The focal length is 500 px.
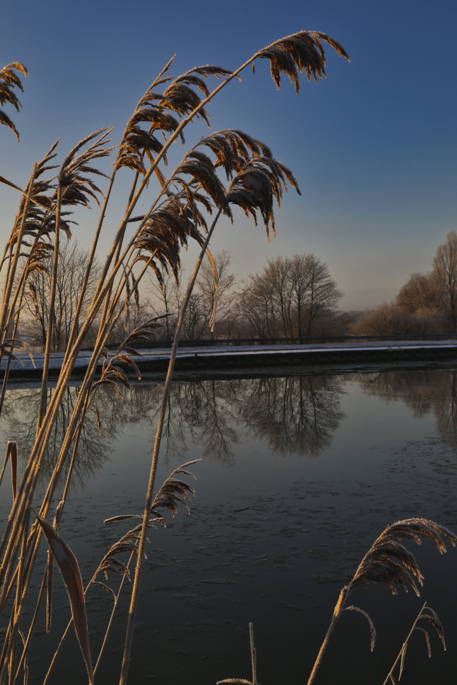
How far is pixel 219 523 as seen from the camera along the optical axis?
549 cm

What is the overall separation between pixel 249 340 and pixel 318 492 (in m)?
29.5

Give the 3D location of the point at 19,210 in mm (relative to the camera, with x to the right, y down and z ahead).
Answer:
(-1043, -662, 2490)

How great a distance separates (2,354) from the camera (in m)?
2.57

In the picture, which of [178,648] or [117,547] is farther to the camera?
[178,648]

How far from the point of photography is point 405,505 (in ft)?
19.2

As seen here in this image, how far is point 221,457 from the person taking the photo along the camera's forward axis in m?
8.27

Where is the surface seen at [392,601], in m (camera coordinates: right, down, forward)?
(1.33, 2.10, 4.03)

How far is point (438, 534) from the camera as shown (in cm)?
162

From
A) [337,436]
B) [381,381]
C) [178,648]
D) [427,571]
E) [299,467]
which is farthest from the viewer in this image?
[381,381]

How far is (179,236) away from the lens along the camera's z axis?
1904 millimetres

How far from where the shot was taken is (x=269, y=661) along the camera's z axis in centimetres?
332

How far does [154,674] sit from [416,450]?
6.28m

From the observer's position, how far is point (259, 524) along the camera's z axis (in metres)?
5.49

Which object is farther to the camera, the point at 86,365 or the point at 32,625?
the point at 86,365

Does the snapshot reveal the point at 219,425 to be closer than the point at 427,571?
No

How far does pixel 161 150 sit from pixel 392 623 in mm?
3637

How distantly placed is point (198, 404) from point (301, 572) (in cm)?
919

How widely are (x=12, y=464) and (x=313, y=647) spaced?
2638 millimetres

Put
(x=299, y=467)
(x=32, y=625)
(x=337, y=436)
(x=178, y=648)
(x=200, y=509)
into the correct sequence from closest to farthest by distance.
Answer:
(x=32, y=625) → (x=178, y=648) → (x=200, y=509) → (x=299, y=467) → (x=337, y=436)

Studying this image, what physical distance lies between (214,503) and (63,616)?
98.9 inches

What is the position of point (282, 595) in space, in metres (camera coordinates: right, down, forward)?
(0.44, 2.07, 4.07)

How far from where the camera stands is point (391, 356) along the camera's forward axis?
27375mm
